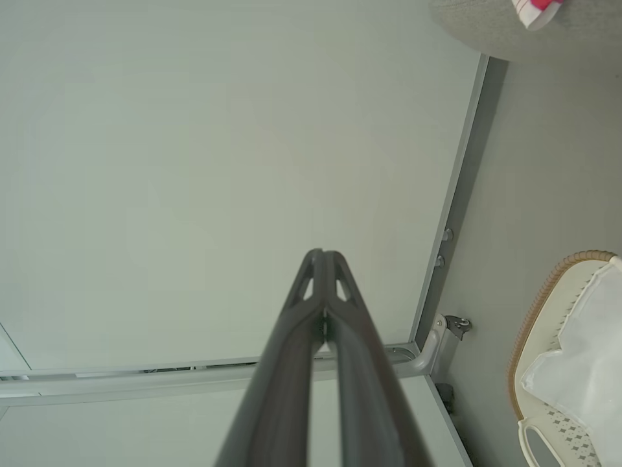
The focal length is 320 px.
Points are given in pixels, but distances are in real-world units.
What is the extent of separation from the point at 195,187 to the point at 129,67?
0.819 ft

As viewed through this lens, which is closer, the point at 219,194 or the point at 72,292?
the point at 219,194

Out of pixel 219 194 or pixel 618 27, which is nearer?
pixel 618 27

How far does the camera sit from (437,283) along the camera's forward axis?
0.981 m

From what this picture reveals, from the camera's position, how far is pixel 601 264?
1.163 ft

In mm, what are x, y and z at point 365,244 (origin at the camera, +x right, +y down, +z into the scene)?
(140, 28, 814)

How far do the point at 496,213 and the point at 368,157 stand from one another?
1.016 ft

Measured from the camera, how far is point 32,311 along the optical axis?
81.0cm

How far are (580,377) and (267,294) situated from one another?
2.159ft

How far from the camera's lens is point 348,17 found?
0.562 meters

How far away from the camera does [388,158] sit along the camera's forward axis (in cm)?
70.3

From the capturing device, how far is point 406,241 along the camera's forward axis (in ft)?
2.701

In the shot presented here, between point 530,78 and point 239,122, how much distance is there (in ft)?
1.863

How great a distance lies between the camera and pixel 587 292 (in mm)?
389

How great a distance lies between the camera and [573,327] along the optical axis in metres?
0.417

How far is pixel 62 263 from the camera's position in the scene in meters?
0.748

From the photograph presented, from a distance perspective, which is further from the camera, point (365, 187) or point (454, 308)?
point (454, 308)

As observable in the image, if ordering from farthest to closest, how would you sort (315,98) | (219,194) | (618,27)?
(219,194), (315,98), (618,27)

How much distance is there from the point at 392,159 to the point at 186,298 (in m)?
0.620

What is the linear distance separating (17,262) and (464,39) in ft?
3.220

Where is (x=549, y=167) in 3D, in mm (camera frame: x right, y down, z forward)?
(426, -119, 557)

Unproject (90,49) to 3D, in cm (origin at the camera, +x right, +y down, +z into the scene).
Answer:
(-38.8, -32.4, 54.7)

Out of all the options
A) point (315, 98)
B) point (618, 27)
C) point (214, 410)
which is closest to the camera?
point (618, 27)
